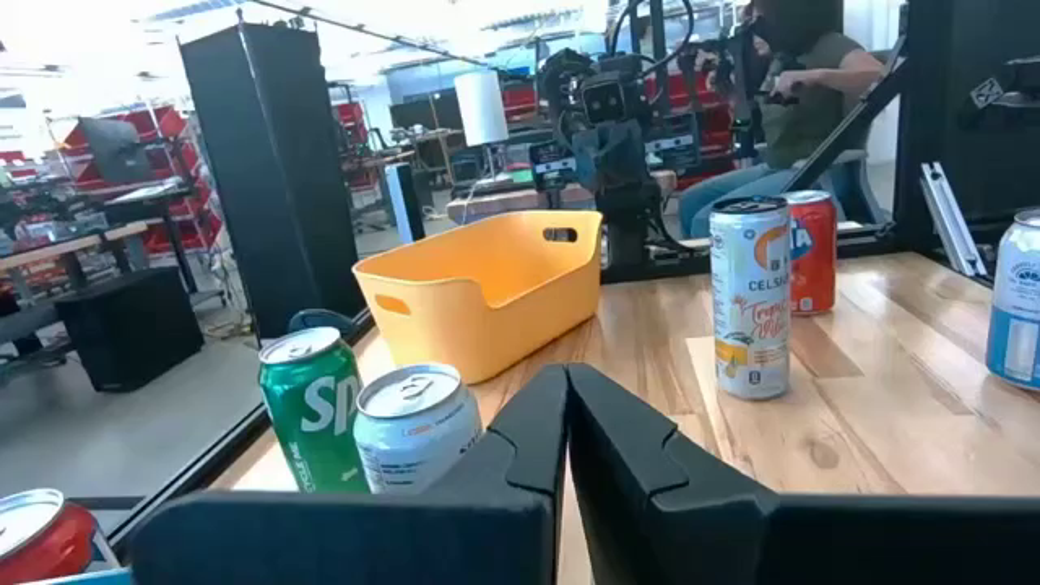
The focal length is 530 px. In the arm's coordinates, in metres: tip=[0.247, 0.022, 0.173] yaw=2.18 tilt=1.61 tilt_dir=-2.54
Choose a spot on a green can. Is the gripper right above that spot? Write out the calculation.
Green can: at (309, 371)
Going straight down, the gripper lands: below the picture
Error right in the picture ≈ -0.166 m
Error up in the picture ≈ 0.212 m
Picture right, in the arm's axes = (cos(yaw), sin(yaw)) = (cos(2.18), sin(2.18)) = (-0.572, 0.820)
Picture up, in the arm's axes = (-sin(yaw), cos(yaw)) = (-0.820, -0.572)
Move = error right · picture right + error up · picture up = -0.166 · (-0.572, 0.820) + 0.212 · (-0.820, -0.572) = (-0.079, -0.257) m
New position = tip + move = (0.247, 0.022) + (-0.079, -0.257) = (0.168, -0.235) m
Length of the move = √((-0.079)² + (-0.257)²) = 0.269 m
Lined up (within 0.02 m)? 0.269 ≥ 0.02, so no
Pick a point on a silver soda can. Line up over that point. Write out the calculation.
Silver soda can: at (416, 424)
Going straight down, the gripper lands: below the picture
Error right in the picture ≈ -0.075 m
Error up in the picture ≈ 0.121 m
Picture right, in the arm's axes = (cos(yaw), sin(yaw)) = (cos(2.18), sin(2.18)) = (-0.572, 0.820)
Picture up, in the arm's axes = (-sin(yaw), cos(yaw)) = (-0.820, -0.572)
Move = error right · picture right + error up · picture up = -0.075 · (-0.572, 0.820) + 0.121 · (-0.820, -0.572) = (-0.056, -0.131) m
New position = tip + move = (0.247, 0.022) + (-0.056, -0.131) = (0.191, -0.109) m
Length of the move = √((-0.056)² + (-0.131)²) = 0.142 m
Lined up before moving (within 0.02 m)? 0.142 ≥ 0.02, so no
